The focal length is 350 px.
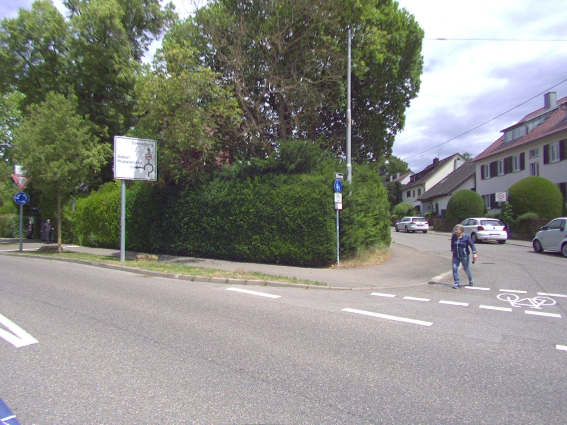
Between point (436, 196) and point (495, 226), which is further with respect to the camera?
point (436, 196)

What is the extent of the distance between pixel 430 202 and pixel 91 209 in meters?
46.0

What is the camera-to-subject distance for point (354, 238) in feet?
39.9

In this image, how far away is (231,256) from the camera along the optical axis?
46.1 feet

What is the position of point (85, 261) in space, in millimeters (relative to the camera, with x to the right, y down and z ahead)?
(-7153, 1716, 12368)

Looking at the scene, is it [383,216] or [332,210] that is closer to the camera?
[332,210]

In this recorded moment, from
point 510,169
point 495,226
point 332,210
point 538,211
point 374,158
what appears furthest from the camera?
point 510,169

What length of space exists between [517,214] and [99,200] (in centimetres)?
2591

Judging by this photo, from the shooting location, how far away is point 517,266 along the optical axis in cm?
1168

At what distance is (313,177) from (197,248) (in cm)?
615

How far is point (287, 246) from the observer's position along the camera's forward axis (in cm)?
1220

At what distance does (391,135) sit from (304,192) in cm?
931

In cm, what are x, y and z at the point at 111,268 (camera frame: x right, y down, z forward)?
(-595, 191, 1188)

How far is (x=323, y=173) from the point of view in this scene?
1268 cm

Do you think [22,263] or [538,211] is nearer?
[22,263]

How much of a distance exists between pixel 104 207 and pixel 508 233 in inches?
922

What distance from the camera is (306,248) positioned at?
11.8 m

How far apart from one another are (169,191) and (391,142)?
470 inches

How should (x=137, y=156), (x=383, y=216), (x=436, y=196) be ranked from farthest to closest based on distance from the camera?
(x=436, y=196)
(x=383, y=216)
(x=137, y=156)

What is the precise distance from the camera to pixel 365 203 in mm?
13755

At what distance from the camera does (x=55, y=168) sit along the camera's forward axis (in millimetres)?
14430

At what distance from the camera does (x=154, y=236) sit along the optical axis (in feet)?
55.1

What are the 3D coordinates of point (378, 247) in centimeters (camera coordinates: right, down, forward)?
(364, 130, 1394)
